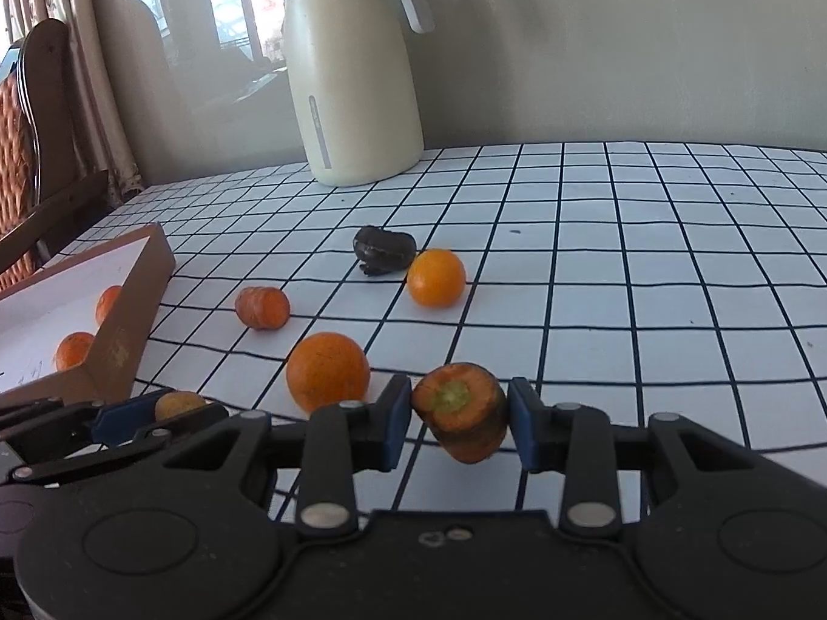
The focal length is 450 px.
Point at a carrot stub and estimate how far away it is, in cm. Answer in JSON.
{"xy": [459, 400], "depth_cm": 12.5}
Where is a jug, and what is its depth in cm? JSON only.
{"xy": [351, 79], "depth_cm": 40.5}
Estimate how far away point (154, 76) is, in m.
0.59
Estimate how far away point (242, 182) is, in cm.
55.8
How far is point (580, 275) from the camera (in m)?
0.27
